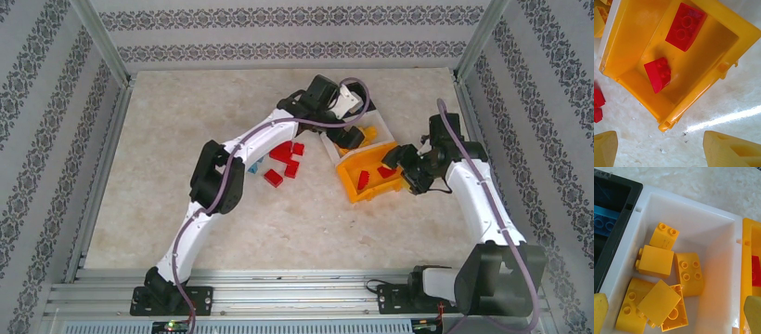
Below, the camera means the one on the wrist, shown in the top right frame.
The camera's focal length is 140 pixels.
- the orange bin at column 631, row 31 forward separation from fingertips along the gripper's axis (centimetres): 10.9
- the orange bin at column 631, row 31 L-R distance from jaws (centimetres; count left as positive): +3.4
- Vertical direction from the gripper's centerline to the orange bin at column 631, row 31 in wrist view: up
